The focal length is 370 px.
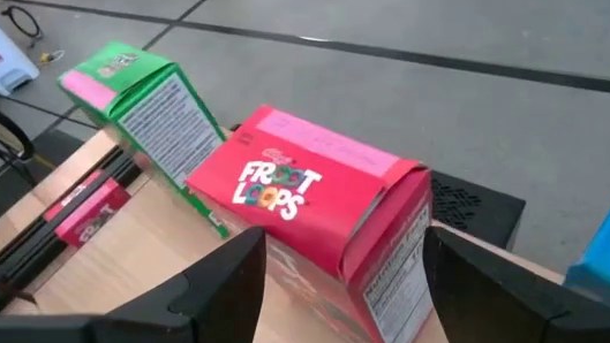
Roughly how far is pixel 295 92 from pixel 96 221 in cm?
168.5

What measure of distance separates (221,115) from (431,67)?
1.109 metres

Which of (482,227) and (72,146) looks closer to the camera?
(482,227)

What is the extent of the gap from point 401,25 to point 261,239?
2253 millimetres

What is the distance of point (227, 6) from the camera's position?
2912 millimetres

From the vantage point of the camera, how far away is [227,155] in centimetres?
13.0

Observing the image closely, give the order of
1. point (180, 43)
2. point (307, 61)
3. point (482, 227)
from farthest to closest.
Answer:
1. point (180, 43)
2. point (307, 61)
3. point (482, 227)

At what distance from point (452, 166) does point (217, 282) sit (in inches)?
57.60

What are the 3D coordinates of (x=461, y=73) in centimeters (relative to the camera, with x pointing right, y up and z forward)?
(72.9, 45.7, 172.4)

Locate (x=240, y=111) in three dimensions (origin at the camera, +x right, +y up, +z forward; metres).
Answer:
(-0.347, 0.325, 2.023)

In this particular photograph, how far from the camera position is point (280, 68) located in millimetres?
2170

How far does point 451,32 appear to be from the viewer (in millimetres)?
1934

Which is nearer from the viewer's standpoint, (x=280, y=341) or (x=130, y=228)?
(x=280, y=341)

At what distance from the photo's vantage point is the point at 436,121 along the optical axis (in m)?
1.583

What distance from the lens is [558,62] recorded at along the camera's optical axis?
62.90 inches

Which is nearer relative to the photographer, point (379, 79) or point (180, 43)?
point (379, 79)

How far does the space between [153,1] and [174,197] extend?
367.8cm

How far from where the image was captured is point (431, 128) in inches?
61.64

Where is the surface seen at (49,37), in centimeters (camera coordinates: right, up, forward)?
(-241.1, 126.4, 354.2)

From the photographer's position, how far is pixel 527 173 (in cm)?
130.5

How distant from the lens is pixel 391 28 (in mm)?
2119

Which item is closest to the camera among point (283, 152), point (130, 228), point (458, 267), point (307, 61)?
point (458, 267)

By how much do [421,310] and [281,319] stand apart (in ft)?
0.288
